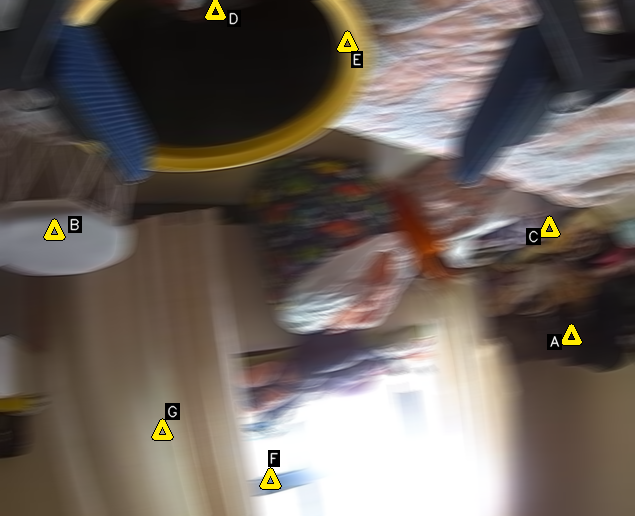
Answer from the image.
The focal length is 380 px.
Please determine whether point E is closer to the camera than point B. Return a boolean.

true

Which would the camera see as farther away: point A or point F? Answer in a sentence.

Of point A and point F, the one farther from the camera is point F.

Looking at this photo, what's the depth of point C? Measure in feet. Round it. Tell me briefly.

Point C appears at a camera distance of 5 feet.

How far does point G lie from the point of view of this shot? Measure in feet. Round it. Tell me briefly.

The camera is separated from point G by 4 feet.

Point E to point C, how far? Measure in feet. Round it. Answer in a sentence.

The segment joining point E and point C has a length of 6 feet.

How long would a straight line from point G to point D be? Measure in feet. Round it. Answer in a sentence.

In the real scene, point G and point D are separated by 4 feet, point to point.

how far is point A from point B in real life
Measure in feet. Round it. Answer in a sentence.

Point A lies at a distance from point B of about 7 feet.

